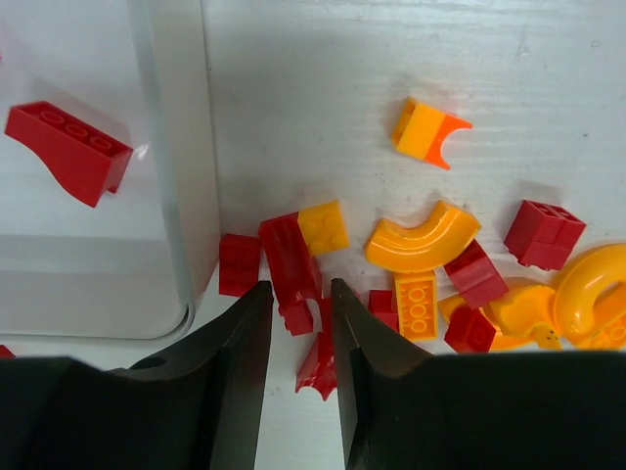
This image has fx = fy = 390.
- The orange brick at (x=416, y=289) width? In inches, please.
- Maybe 0.6 in.
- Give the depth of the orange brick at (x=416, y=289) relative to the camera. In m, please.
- Its depth is about 0.150 m.
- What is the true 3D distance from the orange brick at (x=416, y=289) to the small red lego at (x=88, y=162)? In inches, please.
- About 4.8 in.
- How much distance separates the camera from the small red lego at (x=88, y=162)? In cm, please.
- Roughly 12.1 cm.
